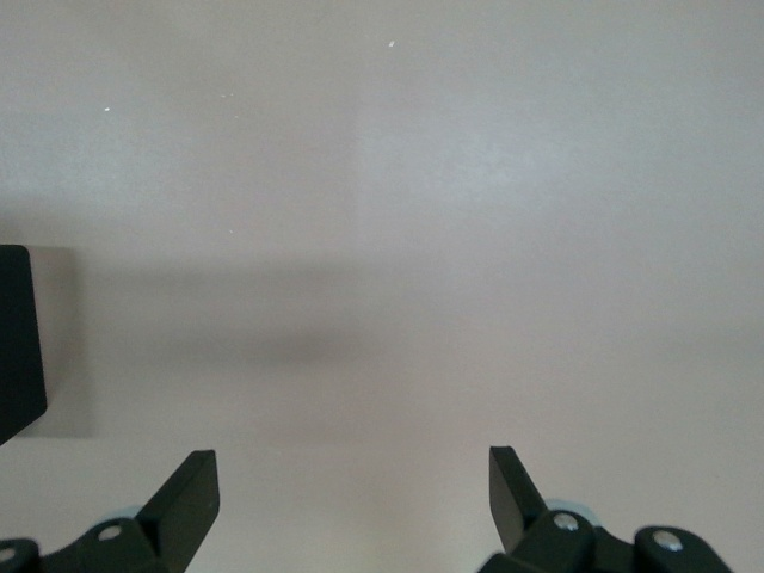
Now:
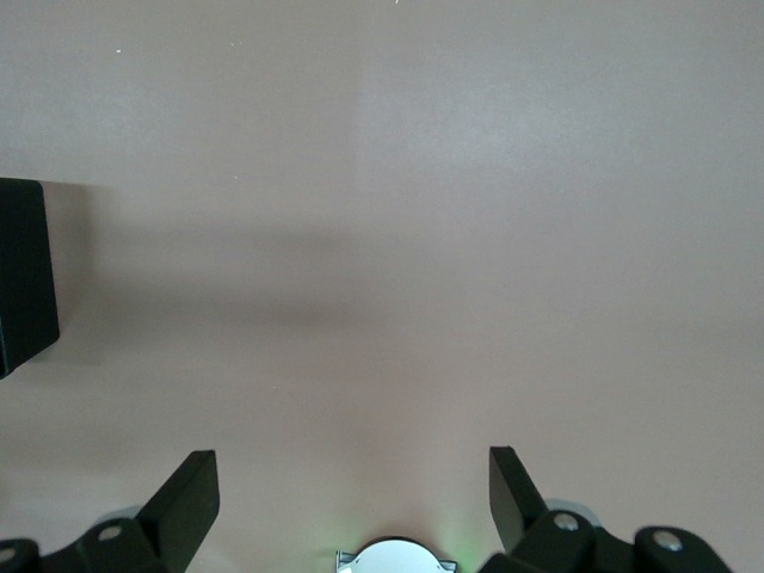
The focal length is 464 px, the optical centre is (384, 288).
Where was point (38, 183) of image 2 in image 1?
[24, 248]
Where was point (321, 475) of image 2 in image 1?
[335, 546]
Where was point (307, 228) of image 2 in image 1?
[308, 281]
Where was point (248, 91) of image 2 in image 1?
[242, 142]
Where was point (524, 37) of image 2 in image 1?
[525, 73]
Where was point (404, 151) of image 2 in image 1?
[406, 195]
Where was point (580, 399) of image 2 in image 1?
[612, 448]
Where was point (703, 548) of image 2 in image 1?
on the gripper
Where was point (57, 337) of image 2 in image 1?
[45, 409]
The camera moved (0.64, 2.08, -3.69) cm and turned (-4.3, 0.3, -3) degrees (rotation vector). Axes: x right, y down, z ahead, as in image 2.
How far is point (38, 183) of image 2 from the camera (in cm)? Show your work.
Same point in image 1: (24, 248)
Lens distortion: small
Corrected for the turn = (24, 248) rotated by (4.3, -0.3, 3) degrees = (20, 193)
Shift in x = 20 − 38 = -18 px
Pixels from centre = 20 − 384 = -364 px
Depth = (focal length × move right − pixels from centre × move ahead) / shift = (464 × 0.64 − (-364) × (-3.69)) / (-18) = (296.96 − 1343.16) / (-18) = -1046.2 / (-18) = 58.1 cm
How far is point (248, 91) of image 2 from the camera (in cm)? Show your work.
Same point in image 1: (242, 142)
Lens distortion: small
Corrected for the turn = (242, 142) rotated by (4.3, -0.3, 3) degrees = (244, 95)
Shift in x = 244 − 248 = -4 px, too small to triangulate
Depth by eye ≈ 55.8 cm
